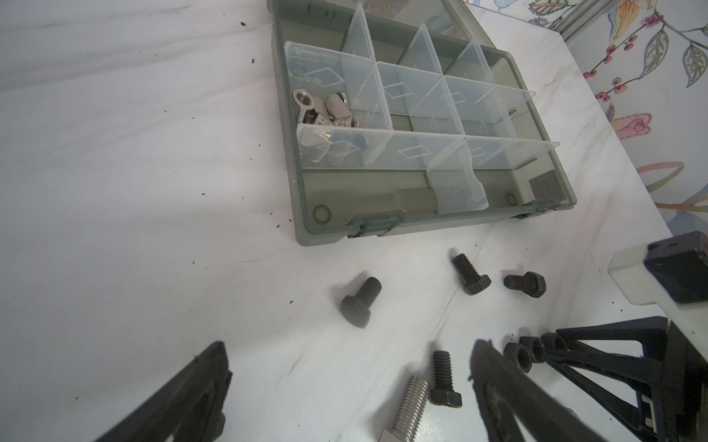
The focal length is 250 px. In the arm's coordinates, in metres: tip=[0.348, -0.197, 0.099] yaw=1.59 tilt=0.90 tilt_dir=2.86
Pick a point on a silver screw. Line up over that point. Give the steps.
Silver screw: at (406, 422)
Going straight down, the gripper lands at: (301, 341)
Gap right in the picture ≈ 0.071 m
Gap up in the picture ≈ -0.048 m
Picture right, in the arm's axes = (cos(yaw), sin(yaw)) = (cos(1.59), sin(1.59)) = (-0.019, 1.000)
Picture up, in the arm's axes = (-sin(yaw), cos(yaw)) = (-1.000, -0.019)
Move = gap right × picture right + gap up × picture up = 0.071 × (-0.019, 1.000) + (-0.048) × (-1.000, -0.019) = (0.047, 0.072) m
New position = tip + move = (0.348, -0.197) + (0.047, 0.072) = (0.395, -0.125) m
Distance to move = √(0.047² + 0.072²) = 0.086 m
Lined up before the move (within 0.02 m)? 0.086 ≥ 0.02, so no
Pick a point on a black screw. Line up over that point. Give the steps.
Black screw: at (478, 283)
Going straight down, the gripper lands at: (301, 341)
Gap right in the picture ≈ 0.152 m
Gap up in the picture ≈ 0.040 m
Picture right, in the arm's axes = (cos(yaw), sin(yaw)) = (cos(1.59), sin(1.59)) = (-0.019, 1.000)
Picture up, in the arm's axes = (-sin(yaw), cos(yaw)) = (-1.000, -0.019)
Move = gap right × picture right + gap up × picture up = 0.152 × (-0.019, 1.000) + 0.040 × (-1.000, -0.019) = (-0.043, 0.151) m
New position = tip + move = (0.348, -0.197) + (-0.043, 0.151) = (0.305, -0.046) m
Distance to move = √((-0.043)² + 0.151²) = 0.157 m
Lined up before the move (within 0.02 m)? 0.157 ≥ 0.02, so no
